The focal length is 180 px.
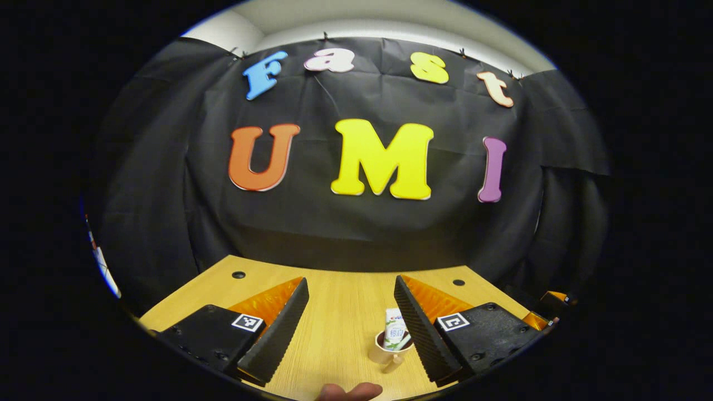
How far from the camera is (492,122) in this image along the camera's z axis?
1.784 ft

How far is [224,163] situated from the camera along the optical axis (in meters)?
0.549

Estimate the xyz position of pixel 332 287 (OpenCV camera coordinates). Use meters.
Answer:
(-0.070, 0.303, 0.520)

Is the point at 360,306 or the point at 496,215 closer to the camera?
the point at 360,306

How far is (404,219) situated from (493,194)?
1.429 ft

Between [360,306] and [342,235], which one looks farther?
[342,235]

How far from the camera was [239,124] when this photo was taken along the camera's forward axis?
0.551 m

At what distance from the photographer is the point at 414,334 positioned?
0.075 m

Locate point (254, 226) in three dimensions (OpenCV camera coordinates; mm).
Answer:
(-374, 94, 586)

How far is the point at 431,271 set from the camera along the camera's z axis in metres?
0.644

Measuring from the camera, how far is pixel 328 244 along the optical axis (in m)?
0.605

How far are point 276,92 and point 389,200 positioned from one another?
0.680m

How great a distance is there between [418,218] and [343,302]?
39.9 cm

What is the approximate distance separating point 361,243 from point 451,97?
774 millimetres

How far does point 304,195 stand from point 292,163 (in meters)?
0.134

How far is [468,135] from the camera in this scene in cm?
55.8

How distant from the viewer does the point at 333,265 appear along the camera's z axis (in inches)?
24.67

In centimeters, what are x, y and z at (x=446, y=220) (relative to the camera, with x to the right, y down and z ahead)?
(34.4, 6.5, 60.1)

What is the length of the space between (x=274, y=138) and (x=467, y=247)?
0.932 metres

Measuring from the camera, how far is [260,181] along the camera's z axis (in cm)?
57.6
